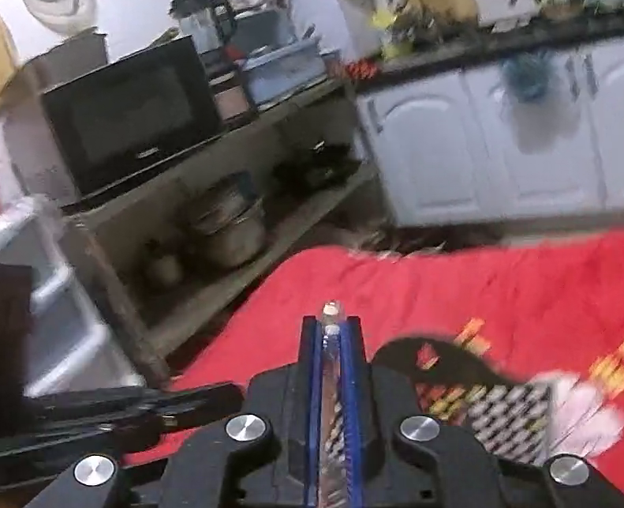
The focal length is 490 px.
the spot at pixel [284, 181] z distance from camera	1.87 metres
camera distance difference the spot at pixel [446, 178] vs the spot at pixel [613, 197]	0.32 metres
camera range gap the spot at pixel [37, 105] over the spot at pixel [384, 299]	0.24 metres
direct distance the spot at pixel [446, 178]–the spot at pixel [37, 105]	1.44 metres
the spot at pixel [613, 197] to the spot at pixel [284, 181] dist	1.25 metres
measured depth of the spot at pixel [618, 144]	1.36 metres
